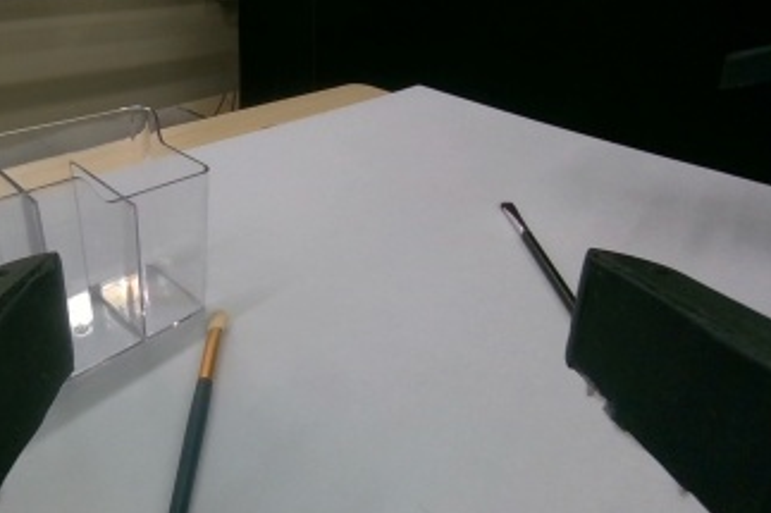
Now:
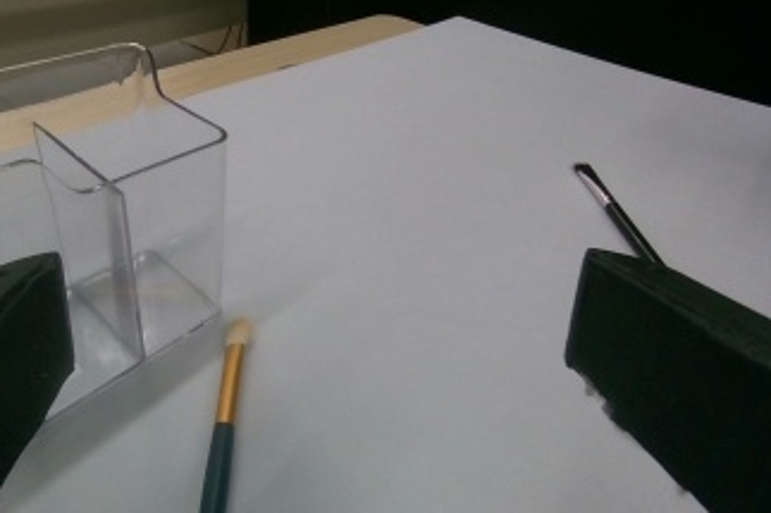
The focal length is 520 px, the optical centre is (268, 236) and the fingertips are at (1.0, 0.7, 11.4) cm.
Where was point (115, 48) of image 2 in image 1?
[129, 110]
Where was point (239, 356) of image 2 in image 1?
[218, 337]
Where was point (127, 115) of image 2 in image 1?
[137, 162]
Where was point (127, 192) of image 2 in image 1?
[138, 204]
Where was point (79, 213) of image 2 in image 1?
[104, 219]
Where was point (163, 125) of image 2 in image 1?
[163, 164]
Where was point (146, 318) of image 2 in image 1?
[147, 307]
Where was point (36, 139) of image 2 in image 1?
[72, 172]
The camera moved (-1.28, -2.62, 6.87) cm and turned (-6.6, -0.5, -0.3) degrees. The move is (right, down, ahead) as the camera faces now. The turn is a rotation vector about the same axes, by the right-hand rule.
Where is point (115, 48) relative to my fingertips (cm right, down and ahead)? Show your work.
Match in image 1: (129, 110)
Lens distortion: small, but the parallax is too slight for a reliable depth
Depth by eye ≈ 19.0 cm
Right of the camera = (x - centre x) · depth / focal length = (115 - 268) · 19.0 / 520 = -5.6 cm
Down from the camera = (y - centre y) · depth / focal length = (48 - 236) · 19.0 / 520 = -6.9 cm
From the fingertips = (right, down, depth) - fingertips = (-5.6, -6.9, 19.0) - (1.0, 0.7, 11.4) = (-6.6, -7.6, 7.6) cm
Is that point where the fingertips would close? no
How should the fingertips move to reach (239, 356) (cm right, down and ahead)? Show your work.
Match in image 1: (218, 337)
Lens distortion: small
Corrected for the turn = (218, 337) rotated by (6.6, 0.5, 0.3) degrees = (223, 276)
Parallax in y = 276 - 356 = -80 px
Pixels from centre = 276 - 236 = 40 px
Depth = (focal length · move down - pixels from centre · move ahead) / parallax = (520 · (-2.62) - 40 · 6.87) / (-80) = (-1362.4 - 274.8) / (-80) = -1637.2 / (-80) = 20.5 cm
Right of the camera = (x - centre x) · depth / focal length = (239 - 268) · 20.5 / 520 = -1.1 cm
Down from the camera = (y - centre y) · depth / focal length = (356 - 236) · 20.5 / 520 = 4.7 cm
From the fingertips = (right, down, depth) - fingertips = (-1.1, 4.7, 20.5) - (1.0, 0.7, 11.4) = (-2.1, 4.0, 9.1) cm
Is that point where the fingertips would close? no
